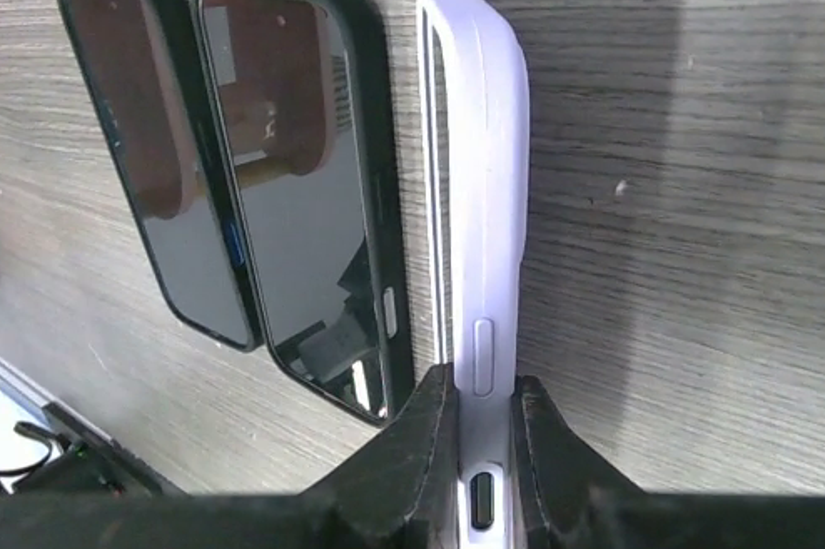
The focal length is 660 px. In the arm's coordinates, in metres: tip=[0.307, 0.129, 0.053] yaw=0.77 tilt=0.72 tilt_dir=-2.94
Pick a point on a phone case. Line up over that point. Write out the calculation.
Phone case: pixel (167, 2)
Going straight down, the gripper lands at: (577, 313)
Gap right in the picture ~ -0.155 m
Gap up in the picture ~ 0.071 m
Picture right, in the arm's axes = (cos(yaw), sin(yaw)) = (cos(0.77), sin(0.77)) = (0.718, 0.696)
Picture up, in the arm's axes = (-sin(yaw), cos(yaw)) = (-0.696, 0.718)
Move = gap right * picture right + gap up * picture up = -0.155 * (0.718, 0.696) + 0.071 * (-0.696, 0.718) = (-0.161, -0.057) m
New position = tip + move = (0.307, 0.129) + (-0.161, -0.057) = (0.146, 0.072) m
Length of the move = sqrt((-0.161)**2 + (-0.057)**2) = 0.171 m
Lined up already (within 0.02 m)? 0.171 >= 0.02, so no
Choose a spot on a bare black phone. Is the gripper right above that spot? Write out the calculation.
Bare black phone: pixel (126, 19)
Going straight down, the gripper lands at: (577, 313)
Gap right in the picture ~ -0.177 m
Gap up in the picture ~ 0.064 m
Picture right, in the arm's axes = (cos(yaw), sin(yaw)) = (cos(0.77), sin(0.77)) = (0.718, 0.696)
Picture up, in the arm's axes = (-sin(yaw), cos(yaw)) = (-0.696, 0.718)
Move = gap right * picture right + gap up * picture up = -0.177 * (0.718, 0.696) + 0.064 * (-0.696, 0.718) = (-0.172, -0.077) m
New position = tip + move = (0.307, 0.129) + (-0.172, -0.077) = (0.135, 0.052) m
Length of the move = sqrt((-0.172)**2 + (-0.077)**2) = 0.188 m
Lined up (within 0.02 m)? 0.188 >= 0.02, so no
